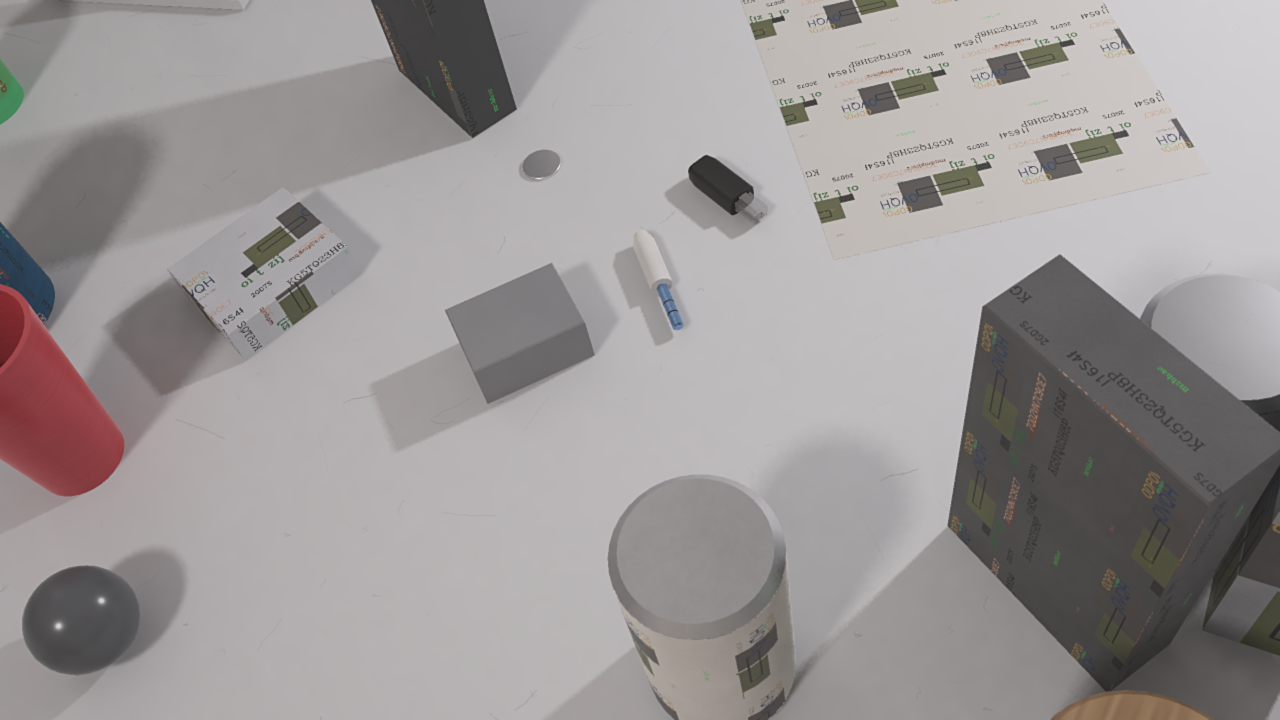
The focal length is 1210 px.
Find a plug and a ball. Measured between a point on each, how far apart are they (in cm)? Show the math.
Plug: pixel (726, 188), depth ≈ 68.1 cm
Ball: pixel (81, 620), depth ≈ 54.8 cm
Offset across the image ≈ 37.1 cm
Depth offset = 68.1 − 54.8 = 13.3 cm
Total distance = √(offset across the image² + depth offset²) = √(37.1² + 13.3²) = 39.4 cm
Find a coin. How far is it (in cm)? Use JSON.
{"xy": [541, 164], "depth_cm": 72.8}
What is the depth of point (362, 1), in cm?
84.3
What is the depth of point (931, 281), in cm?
64.3
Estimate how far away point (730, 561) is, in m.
0.437
